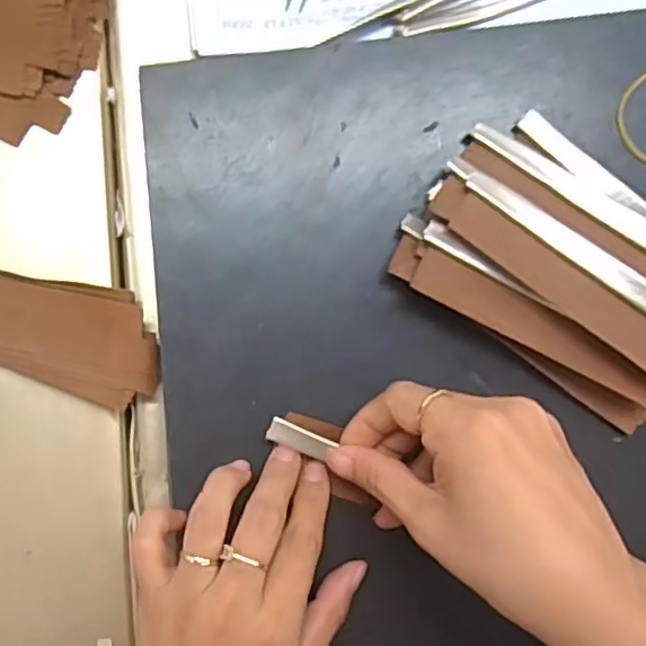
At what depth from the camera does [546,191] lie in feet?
1.10

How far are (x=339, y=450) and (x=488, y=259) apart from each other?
10.5 centimetres

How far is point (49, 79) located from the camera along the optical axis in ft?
1.08

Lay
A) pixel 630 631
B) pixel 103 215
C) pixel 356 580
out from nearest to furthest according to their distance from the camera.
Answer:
pixel 630 631 → pixel 356 580 → pixel 103 215

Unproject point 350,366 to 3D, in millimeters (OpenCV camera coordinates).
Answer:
(12, 22, 329)

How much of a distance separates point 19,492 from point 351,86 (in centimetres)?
25.9

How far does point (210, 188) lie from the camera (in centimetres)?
32.3

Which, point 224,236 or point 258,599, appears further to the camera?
point 224,236

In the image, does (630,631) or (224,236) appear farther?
(224,236)

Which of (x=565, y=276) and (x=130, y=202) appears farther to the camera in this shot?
(x=130, y=202)

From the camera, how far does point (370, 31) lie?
353 mm

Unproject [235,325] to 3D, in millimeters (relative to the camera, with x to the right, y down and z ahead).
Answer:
(-43, 2, 321)

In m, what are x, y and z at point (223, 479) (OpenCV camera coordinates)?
(-0.044, 0.070, 0.291)

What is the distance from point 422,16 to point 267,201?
116 millimetres

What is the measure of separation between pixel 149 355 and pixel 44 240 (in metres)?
0.08

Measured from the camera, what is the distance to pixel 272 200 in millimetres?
327

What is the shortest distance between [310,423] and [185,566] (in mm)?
88

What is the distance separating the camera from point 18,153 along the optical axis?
33.1 centimetres

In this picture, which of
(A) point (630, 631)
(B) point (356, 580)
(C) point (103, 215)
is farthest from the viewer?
(C) point (103, 215)

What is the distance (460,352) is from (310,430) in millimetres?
81

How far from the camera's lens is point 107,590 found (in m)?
0.32

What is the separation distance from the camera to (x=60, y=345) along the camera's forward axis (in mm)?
316

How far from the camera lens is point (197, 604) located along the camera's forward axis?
265 millimetres
